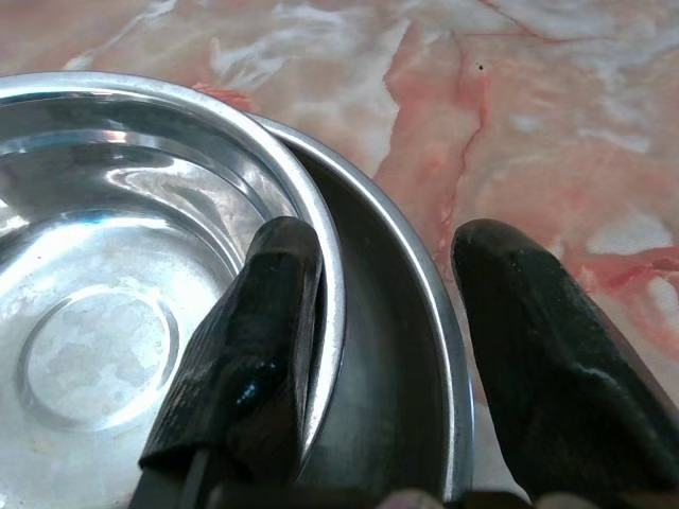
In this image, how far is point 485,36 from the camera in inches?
8.89

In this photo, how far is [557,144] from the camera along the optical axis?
0.183 m

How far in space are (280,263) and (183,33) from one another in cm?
21.5

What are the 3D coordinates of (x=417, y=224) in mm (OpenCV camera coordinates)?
(30, -10, 162)

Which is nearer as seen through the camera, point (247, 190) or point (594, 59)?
point (247, 190)

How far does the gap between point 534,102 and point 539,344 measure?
0.563 ft

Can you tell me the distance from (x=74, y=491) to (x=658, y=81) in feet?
0.919

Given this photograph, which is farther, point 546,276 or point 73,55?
point 73,55

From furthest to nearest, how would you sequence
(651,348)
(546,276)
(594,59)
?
1. (594,59)
2. (651,348)
3. (546,276)

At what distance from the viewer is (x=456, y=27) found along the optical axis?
0.231 m

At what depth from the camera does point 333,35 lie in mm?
229

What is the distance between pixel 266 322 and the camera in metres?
0.061

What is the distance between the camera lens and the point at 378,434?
10.9 cm

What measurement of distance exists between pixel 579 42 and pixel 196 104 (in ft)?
0.688

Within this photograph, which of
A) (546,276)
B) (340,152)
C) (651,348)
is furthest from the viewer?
(340,152)

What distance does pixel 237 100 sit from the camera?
0.654ft

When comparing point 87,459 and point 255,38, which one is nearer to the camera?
point 87,459

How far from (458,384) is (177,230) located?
9.6cm

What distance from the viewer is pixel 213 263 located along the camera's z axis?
0.136 meters

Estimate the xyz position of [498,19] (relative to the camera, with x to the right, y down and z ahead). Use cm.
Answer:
(8.9, -12.8, 23.5)

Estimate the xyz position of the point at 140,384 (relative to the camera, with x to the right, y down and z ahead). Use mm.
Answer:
(-55, 38, 119)

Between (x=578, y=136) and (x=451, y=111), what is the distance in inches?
2.20

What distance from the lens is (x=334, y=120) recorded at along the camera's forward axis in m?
0.193
